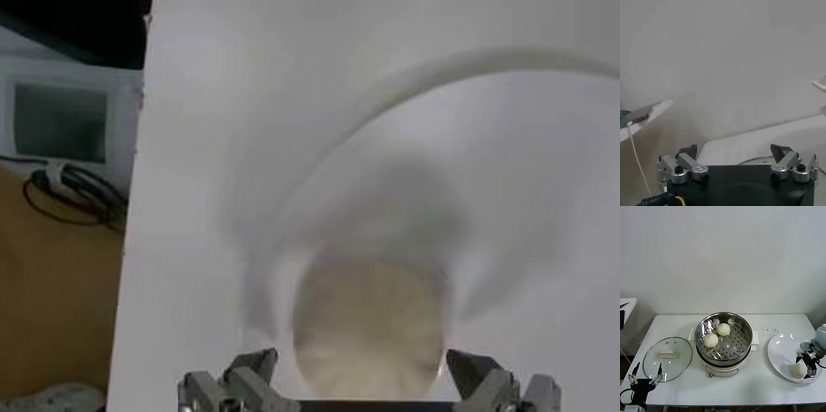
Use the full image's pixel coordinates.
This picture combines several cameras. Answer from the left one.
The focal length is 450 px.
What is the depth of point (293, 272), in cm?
24.7
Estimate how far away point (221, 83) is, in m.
0.267
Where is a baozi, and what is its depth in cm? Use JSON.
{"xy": [371, 326], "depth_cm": 25.2}
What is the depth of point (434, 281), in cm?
25.7
